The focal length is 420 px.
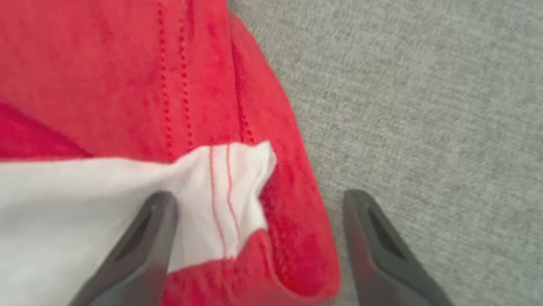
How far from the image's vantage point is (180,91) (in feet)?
0.355

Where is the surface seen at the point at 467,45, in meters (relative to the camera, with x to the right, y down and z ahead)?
(0.053, -0.029, 0.120)

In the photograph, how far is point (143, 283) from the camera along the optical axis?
0.255 ft

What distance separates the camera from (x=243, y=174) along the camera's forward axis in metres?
0.101

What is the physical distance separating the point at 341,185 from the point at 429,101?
33mm

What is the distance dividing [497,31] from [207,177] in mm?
89

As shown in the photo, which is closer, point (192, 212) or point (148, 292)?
point (148, 292)

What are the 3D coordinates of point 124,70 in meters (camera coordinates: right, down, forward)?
(-0.038, -0.021, 0.108)

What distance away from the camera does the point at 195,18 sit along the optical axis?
0.364 ft

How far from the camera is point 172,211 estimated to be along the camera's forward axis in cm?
9.8

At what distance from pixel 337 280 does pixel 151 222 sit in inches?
1.80

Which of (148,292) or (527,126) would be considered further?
(527,126)

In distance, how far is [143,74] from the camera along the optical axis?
0.109 m

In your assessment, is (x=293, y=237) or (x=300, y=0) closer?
(x=293, y=237)

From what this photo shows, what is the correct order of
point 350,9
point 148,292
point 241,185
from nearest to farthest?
point 148,292 → point 241,185 → point 350,9

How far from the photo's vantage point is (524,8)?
4.87 inches

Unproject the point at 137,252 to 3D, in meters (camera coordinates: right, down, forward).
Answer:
(-0.027, 0.020, 0.082)

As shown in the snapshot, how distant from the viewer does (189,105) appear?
108 mm

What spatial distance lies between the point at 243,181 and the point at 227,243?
1.5 cm

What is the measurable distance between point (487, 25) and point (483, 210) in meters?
0.052

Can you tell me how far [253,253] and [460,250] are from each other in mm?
50

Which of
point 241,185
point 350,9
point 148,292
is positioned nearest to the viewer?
point 148,292

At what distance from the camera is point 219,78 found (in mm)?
109
